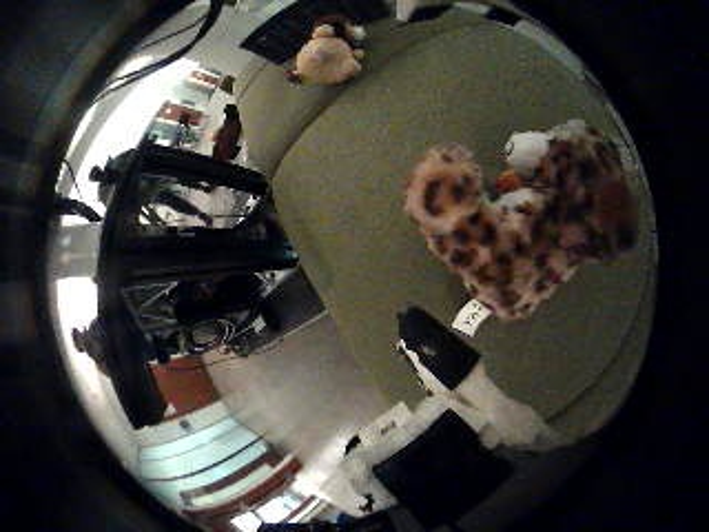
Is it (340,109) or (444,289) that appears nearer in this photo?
(444,289)

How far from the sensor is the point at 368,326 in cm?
18.0

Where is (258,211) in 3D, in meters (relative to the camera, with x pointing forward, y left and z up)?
(0.461, 0.288, 0.156)

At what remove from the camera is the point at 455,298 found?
0.448 ft

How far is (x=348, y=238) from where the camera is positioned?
7.26 inches

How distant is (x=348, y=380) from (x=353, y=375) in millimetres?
48

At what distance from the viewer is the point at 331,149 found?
18.8 cm

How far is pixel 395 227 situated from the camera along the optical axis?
159mm

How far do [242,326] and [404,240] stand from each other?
0.637m

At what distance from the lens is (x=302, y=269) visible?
0.380 meters

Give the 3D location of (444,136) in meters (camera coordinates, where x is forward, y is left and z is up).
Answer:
(0.126, -0.093, 0.126)

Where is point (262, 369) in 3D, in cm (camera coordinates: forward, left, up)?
(111.7, 73.2, -88.5)

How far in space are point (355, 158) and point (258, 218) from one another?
0.411 metres

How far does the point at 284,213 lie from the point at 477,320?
27.4cm

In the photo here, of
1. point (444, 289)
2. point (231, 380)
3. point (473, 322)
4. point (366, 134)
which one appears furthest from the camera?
point (231, 380)

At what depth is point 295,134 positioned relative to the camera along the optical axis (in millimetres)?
224

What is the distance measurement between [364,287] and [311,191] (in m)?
0.141

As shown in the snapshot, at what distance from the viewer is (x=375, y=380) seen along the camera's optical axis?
0.611 feet

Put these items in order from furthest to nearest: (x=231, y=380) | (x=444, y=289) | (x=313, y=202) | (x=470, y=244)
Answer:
1. (x=231, y=380)
2. (x=313, y=202)
3. (x=444, y=289)
4. (x=470, y=244)

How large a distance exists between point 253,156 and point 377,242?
0.334m

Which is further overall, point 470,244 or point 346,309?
point 346,309

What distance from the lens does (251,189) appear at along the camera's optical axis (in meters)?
0.388
